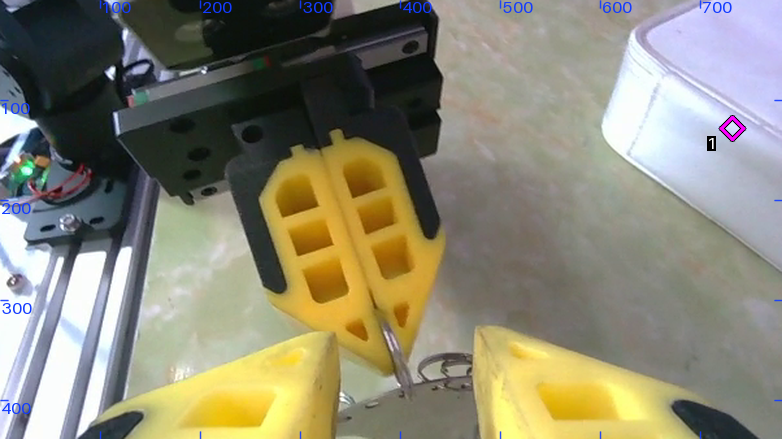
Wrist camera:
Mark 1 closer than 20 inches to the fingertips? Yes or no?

Yes.

